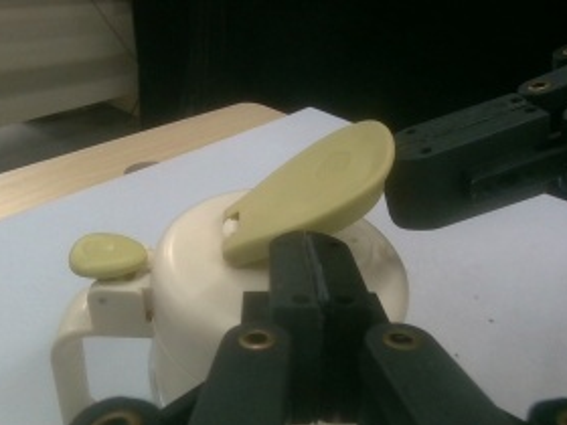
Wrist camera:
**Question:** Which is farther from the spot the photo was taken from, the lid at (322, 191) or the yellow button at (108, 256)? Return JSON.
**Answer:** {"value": "yellow button"}

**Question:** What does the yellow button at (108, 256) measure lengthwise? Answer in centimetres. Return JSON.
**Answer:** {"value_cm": 2.1}

